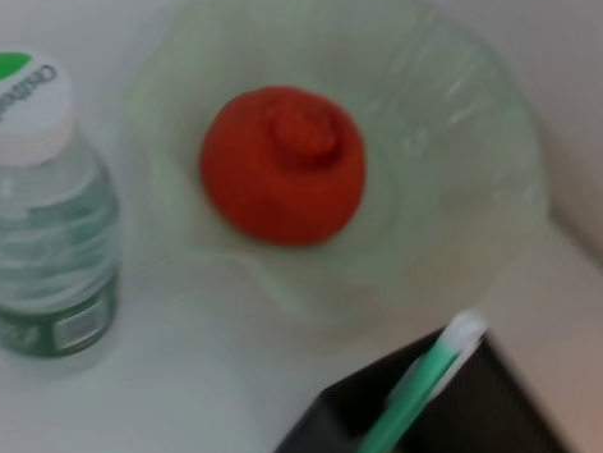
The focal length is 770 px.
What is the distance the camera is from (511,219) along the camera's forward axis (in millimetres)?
423

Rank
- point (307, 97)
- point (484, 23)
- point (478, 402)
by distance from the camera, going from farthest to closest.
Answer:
point (484, 23) → point (307, 97) → point (478, 402)

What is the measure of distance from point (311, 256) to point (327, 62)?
4.71 inches

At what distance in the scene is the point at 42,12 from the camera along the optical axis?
1.485ft

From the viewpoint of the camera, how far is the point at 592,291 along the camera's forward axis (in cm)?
43.1

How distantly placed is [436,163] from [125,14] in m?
0.204

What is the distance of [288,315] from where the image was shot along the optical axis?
390mm

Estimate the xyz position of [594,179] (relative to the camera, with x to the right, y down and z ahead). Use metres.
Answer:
(0.168, -0.027, 0.449)

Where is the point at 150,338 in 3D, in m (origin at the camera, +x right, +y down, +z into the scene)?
(-0.073, 0.054, 0.371)

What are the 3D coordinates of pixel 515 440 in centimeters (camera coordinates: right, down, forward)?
(8.6, 8.6, 31.4)

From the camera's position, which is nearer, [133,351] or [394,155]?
[133,351]

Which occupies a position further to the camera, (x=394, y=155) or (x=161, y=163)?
(x=394, y=155)

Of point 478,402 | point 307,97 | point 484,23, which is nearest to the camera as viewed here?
point 478,402

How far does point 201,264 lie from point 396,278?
0.103 metres

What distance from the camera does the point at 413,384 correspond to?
0.284 m

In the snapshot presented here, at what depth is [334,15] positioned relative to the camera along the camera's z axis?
44.4cm

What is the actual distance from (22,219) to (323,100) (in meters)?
0.173

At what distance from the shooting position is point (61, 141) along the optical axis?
0.232 m

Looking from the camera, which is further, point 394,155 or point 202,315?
point 394,155

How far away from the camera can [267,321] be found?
1.267 ft

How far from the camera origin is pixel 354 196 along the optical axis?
0.388 meters

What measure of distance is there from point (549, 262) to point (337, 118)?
0.500 ft

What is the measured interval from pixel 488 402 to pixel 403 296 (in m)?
0.096
